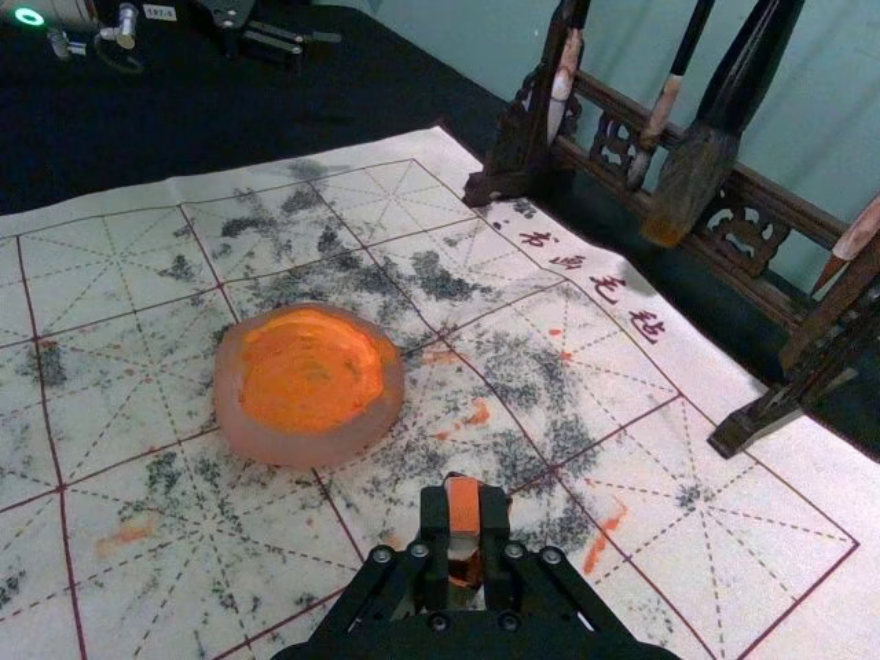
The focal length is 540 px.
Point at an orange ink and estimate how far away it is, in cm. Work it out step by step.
Position in the image: (312, 370)
Edge pixels: (246, 368), (382, 374)
Size in pixels = sqrt((382 - 246)^2 + (374 - 368)^2) = 136 px
True size ≈ 6.8 cm
Depth = focal length * true size / size in pixels = 540 * 6.8 / 136 = 27.0 cm
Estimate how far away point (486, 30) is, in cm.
58.4
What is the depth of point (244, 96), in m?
0.531
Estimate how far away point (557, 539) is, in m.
0.235
